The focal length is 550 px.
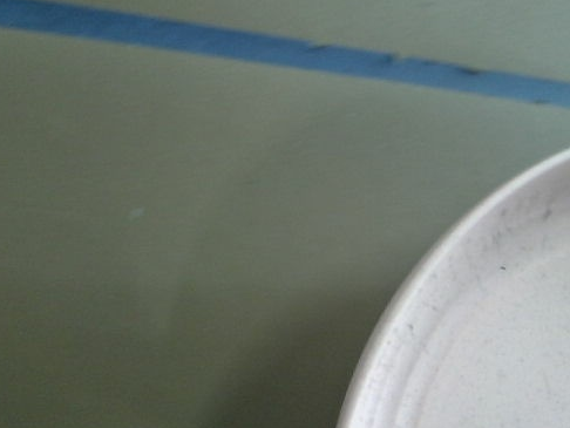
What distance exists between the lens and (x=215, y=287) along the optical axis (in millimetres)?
182

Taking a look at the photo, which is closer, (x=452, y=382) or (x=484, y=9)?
(x=452, y=382)

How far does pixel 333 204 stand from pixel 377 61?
0.053m

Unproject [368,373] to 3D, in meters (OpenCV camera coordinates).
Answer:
(0.026, 0.049, 0.166)

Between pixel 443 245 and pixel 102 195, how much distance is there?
0.110 meters

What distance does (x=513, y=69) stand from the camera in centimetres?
21.1

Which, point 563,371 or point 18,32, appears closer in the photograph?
point 18,32

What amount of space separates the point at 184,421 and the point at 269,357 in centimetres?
3.5

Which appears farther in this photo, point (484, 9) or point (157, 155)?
point (484, 9)

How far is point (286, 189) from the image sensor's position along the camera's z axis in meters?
0.189

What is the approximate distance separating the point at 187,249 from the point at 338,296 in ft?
0.183

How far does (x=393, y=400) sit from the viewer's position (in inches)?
6.78

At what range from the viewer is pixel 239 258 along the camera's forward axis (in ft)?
0.605

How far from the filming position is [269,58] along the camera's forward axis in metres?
0.187

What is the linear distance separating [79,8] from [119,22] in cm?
1.2

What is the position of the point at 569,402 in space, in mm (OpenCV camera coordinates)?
(101, 67, 190)

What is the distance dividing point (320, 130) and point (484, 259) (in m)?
0.071

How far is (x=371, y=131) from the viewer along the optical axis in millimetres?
196

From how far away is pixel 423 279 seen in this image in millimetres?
172

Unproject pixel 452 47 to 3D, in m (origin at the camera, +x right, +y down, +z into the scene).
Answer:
(0.062, -0.061, 0.204)

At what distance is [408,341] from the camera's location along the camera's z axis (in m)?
0.173
